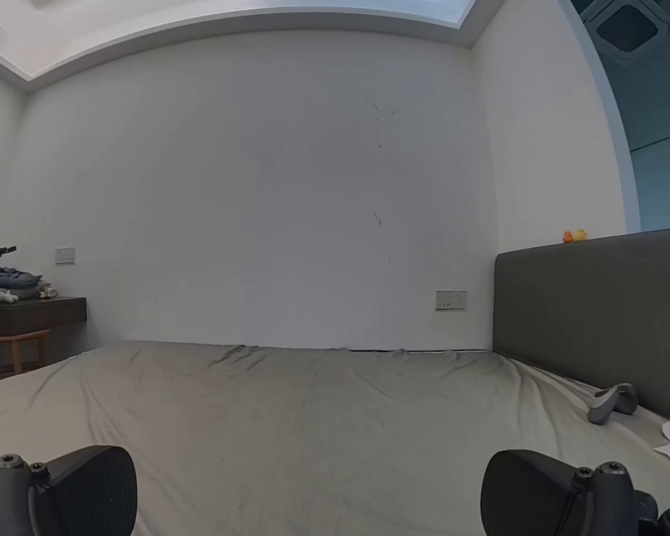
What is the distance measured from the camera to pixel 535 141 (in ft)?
3.900

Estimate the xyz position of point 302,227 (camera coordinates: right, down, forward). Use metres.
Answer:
(-0.154, -0.198, 1.493)

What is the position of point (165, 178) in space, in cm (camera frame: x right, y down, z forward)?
(-88.2, -49.7, 145.0)

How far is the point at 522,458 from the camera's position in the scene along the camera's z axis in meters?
0.065

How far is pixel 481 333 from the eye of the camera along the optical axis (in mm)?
1520

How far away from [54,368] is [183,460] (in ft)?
2.785

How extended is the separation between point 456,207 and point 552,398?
3.498 feet

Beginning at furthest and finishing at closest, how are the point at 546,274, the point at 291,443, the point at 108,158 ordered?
the point at 108,158 > the point at 546,274 > the point at 291,443

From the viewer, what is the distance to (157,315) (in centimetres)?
142.1

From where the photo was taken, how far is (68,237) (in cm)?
138.6

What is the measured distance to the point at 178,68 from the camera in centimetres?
148.5

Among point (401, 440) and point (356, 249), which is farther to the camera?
point (356, 249)

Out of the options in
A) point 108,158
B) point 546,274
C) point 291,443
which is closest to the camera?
point 291,443

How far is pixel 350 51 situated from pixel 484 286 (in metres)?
1.524

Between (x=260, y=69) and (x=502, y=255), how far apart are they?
1.631m

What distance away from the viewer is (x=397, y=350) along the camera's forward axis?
4.783 feet

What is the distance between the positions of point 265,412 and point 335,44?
1.916 m

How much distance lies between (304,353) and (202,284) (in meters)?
0.612

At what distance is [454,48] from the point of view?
1620 mm

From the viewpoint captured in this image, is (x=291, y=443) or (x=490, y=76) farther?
(x=490, y=76)

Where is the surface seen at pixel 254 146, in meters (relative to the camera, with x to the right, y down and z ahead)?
(-0.400, -0.632, 1.494)

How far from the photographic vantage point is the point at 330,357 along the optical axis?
1.300 meters

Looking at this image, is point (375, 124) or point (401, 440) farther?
point (375, 124)
